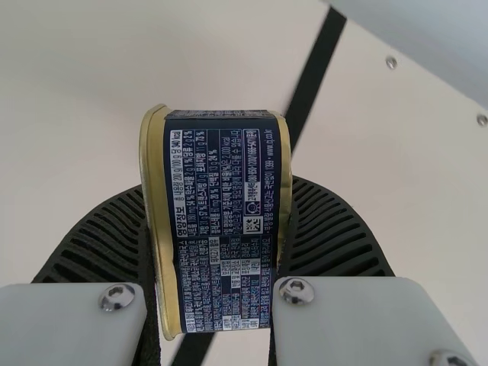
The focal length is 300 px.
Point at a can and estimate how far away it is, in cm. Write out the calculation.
Pixel: (216, 171)
Edges: (148, 223), (288, 216)
Size in the image = √((288 - 148)² + (223 - 216)²) = 140 px
Real size ≈ 4.5 cm
Depth = focal length · real size / size in the image = 300 · 4.5 / 140 = 9.6 cm
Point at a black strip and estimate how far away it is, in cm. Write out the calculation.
Pixel: (329, 34)
Edges: (301, 75), (320, 82)
Size in the image = √((320 - 301)² + (82 - 75)²) = 20 px
Real size ≈ 2.2 cm
Depth = focal length · real size / size in the image = 300 · 2.2 / 20 = 33.0 cm
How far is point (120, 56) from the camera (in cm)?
26.3
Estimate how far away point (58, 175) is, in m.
0.236
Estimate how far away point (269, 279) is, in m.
0.103
